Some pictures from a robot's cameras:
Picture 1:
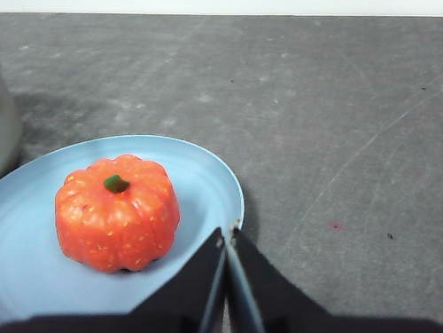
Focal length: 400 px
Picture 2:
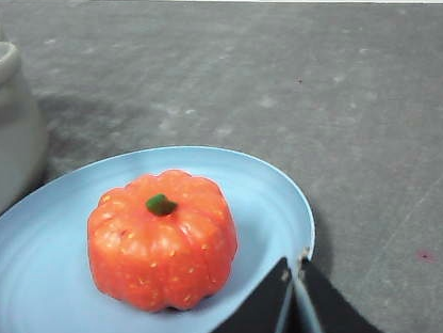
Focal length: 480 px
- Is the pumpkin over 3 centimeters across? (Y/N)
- Y
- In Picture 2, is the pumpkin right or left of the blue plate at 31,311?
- right
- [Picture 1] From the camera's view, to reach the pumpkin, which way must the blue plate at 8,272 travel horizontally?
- right
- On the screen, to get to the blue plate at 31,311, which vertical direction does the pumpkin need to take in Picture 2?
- down
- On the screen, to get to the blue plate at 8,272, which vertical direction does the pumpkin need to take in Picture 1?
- down
